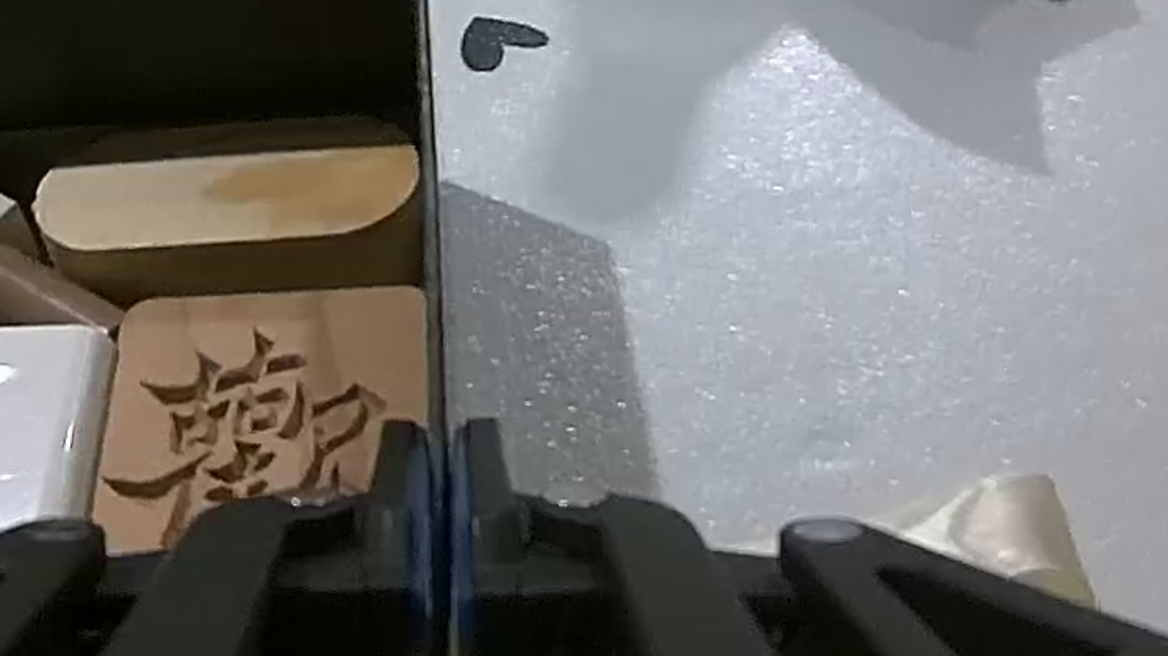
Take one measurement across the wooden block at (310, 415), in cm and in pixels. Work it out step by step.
True size ≈ 5.9 cm
Edges: (106, 428), (425, 409)
Apparent size = √((425 − 106)² + (428 − 409)²) = 320 px
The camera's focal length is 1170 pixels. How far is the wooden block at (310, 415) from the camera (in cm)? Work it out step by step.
Depth = focal length × true size ÷ apparent size = 1170 × 5.9 ÷ 320 = 21.6 cm
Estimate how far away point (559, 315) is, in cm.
24.8
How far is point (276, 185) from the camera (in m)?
0.247
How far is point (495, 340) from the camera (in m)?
0.244
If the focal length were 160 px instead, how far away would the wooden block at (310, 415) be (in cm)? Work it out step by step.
Depth = focal length × true size ÷ apparent size = 160 × 5.9 ÷ 320 = 3.0 cm
